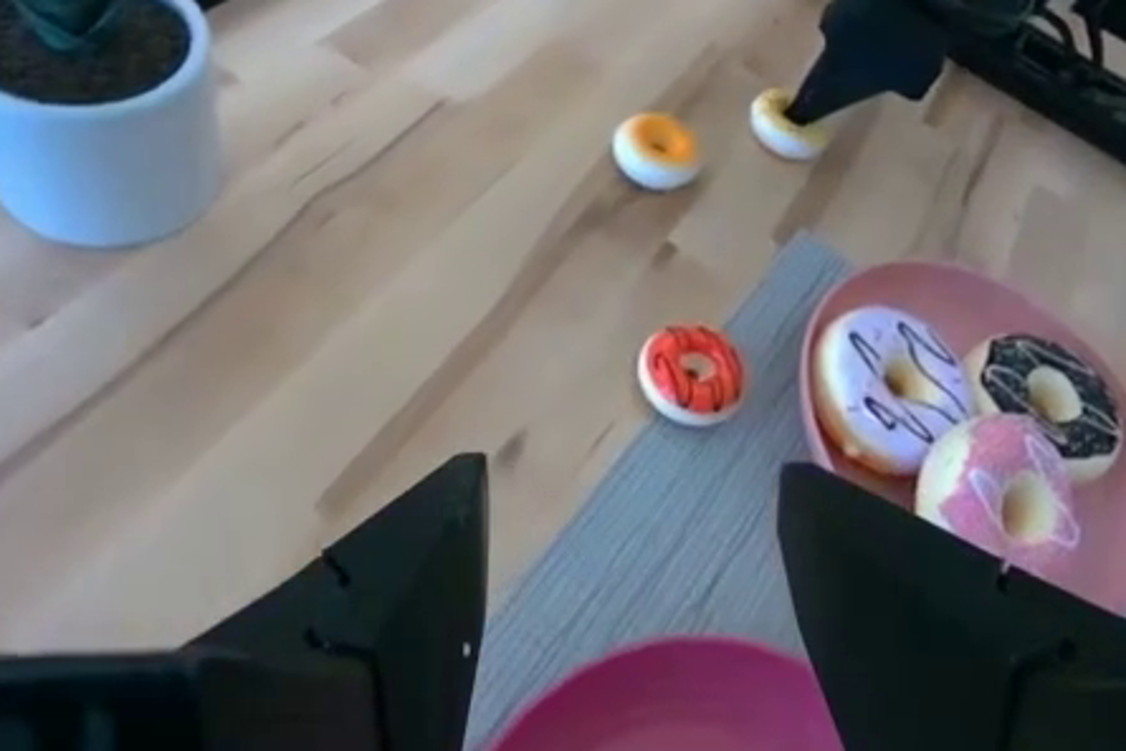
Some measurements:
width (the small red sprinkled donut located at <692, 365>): 57 millimetres.
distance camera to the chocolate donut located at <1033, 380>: 442 millimetres.
